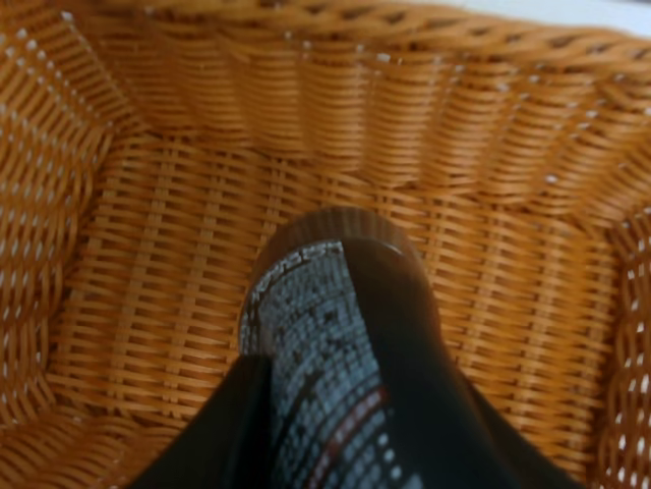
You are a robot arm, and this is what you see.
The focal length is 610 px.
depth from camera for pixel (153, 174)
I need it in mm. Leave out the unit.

260

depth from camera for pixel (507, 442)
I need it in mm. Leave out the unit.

89

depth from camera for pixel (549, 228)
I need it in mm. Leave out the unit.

250

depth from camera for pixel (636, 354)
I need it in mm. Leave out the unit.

232

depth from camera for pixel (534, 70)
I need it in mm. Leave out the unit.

189

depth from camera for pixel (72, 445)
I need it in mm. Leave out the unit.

228

